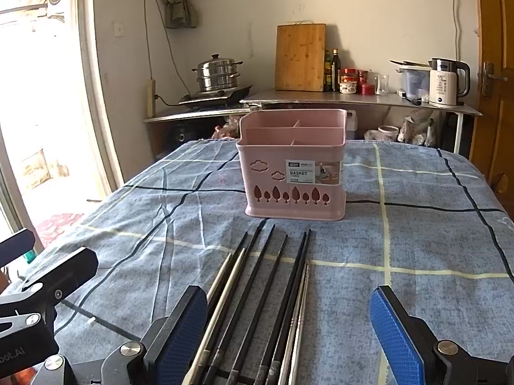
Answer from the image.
The pink divided utensil basket is approximately 139 millimetres in width.
The photo places the thin dark chopstick at (240, 357) at a depth of 223 millimetres.
The real-world distance between the cutting board at (300, 43) and the thin dark chopstick at (240, 357) is approximately 1744 millimetres.
